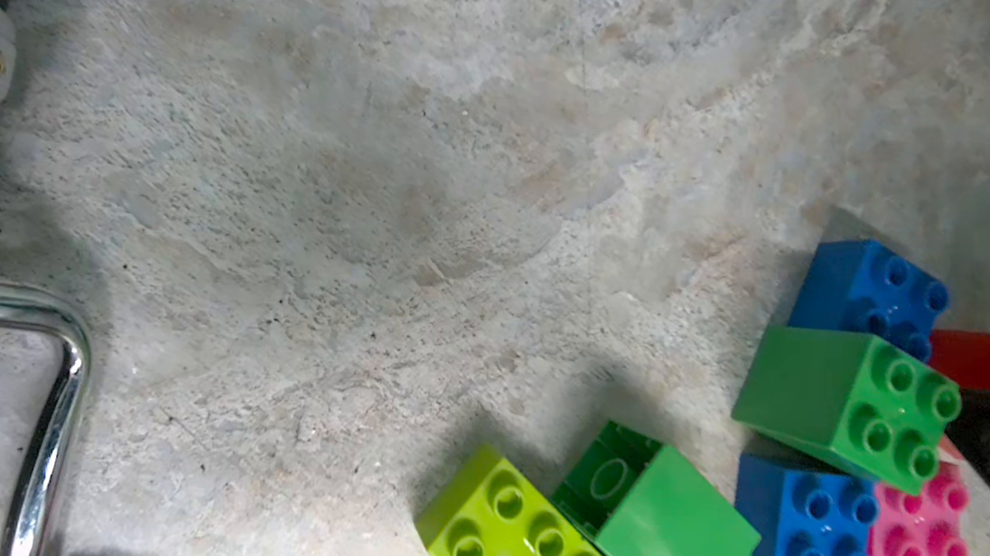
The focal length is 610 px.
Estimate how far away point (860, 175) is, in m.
0.21
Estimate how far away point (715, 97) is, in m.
0.20
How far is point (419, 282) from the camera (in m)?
0.18
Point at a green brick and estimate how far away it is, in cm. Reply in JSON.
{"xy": [835, 393], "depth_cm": 16.6}
